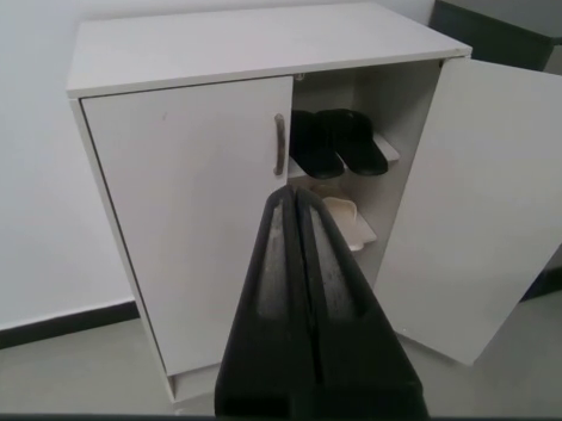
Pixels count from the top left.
The spot at (x=307, y=37) is at a depth of 19.5 inches.
The spot at (x=154, y=351) is at a depth of 25.8 inches.
The spot at (x=90, y=308) is at a depth of 36.0 inches.
The spot at (x=495, y=230) is at a depth of 24.2 inches.
The spot at (x=252, y=154) is at a depth of 18.8 inches.
